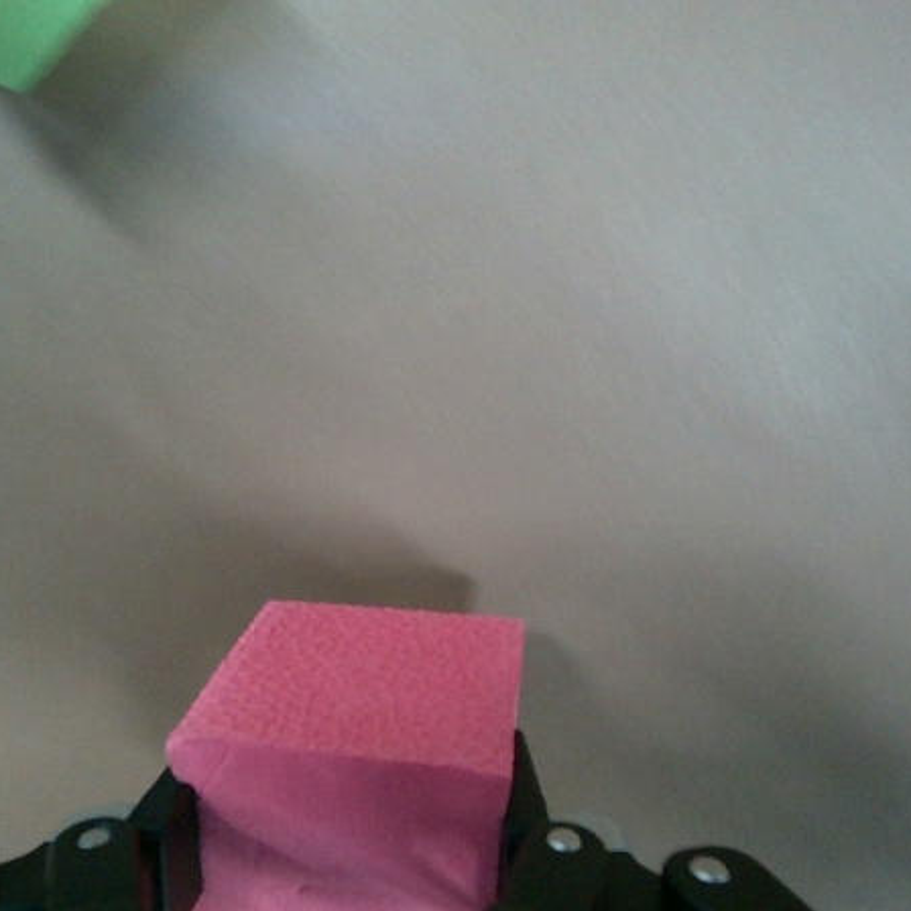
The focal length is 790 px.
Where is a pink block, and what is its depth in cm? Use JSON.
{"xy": [344, 747], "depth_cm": 12.9}
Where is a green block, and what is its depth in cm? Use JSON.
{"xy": [5, 41], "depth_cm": 15.7}
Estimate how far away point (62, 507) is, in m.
0.197
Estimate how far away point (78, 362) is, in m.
0.187
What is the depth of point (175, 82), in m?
0.168
